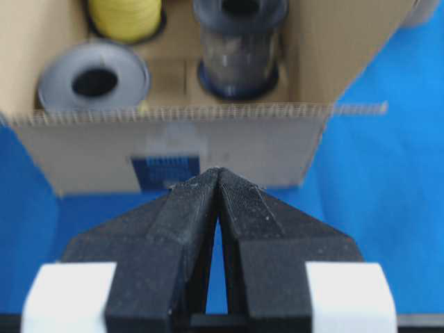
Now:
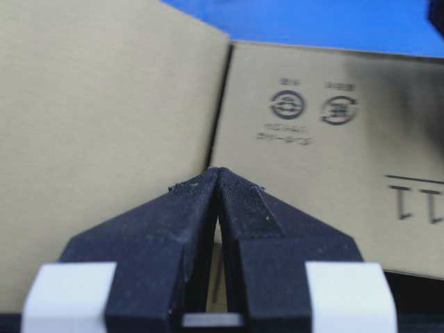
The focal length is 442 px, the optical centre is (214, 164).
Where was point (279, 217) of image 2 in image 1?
on the gripper
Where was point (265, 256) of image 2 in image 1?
on the gripper
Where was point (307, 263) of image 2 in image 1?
on the gripper
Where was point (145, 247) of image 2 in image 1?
on the gripper
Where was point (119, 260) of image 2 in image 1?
on the gripper
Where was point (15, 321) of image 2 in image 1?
on the gripper
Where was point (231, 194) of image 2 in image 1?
on the gripper
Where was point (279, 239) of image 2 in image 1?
on the gripper
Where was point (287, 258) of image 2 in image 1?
on the gripper
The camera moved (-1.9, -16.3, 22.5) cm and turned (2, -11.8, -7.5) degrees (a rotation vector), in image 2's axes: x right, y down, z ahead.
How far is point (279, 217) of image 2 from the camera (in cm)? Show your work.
Match in image 1: it moves with the camera, so can't triangulate
Depth by eye ≈ 8.9 cm
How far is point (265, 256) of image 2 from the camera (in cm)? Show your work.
Match in image 1: it moves with the camera, so can't triangulate
Depth by eye ≈ 7.2 cm
